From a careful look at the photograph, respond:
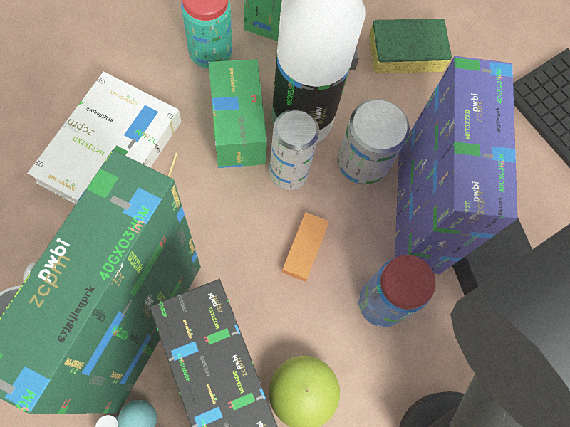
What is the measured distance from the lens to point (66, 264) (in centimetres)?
43.4

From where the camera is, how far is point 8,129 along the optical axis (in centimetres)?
78.6

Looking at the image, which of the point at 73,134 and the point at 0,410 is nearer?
the point at 0,410

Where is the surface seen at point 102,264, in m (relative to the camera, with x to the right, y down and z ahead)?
(-0.137, 0.038, 0.436)

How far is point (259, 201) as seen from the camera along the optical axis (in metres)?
0.776

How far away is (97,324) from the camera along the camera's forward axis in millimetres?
451

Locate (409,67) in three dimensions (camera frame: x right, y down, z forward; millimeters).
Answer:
(180, -212, 840)

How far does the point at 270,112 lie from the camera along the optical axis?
821 mm

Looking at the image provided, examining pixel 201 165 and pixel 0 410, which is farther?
pixel 201 165

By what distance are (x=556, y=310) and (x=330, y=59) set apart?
40.0cm

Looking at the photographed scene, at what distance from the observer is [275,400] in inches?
25.20

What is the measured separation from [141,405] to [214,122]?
1.140 ft

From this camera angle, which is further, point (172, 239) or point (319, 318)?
point (319, 318)

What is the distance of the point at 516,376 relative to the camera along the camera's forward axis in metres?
0.309

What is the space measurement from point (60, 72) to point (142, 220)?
472mm

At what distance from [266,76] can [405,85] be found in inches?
8.02

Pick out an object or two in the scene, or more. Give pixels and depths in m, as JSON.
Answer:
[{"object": "sponge", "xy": [410, 45], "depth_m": 0.829}, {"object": "box", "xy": [238, 113], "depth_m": 0.736}, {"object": "book", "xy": [102, 132], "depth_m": 0.757}]

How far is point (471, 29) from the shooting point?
0.889 metres
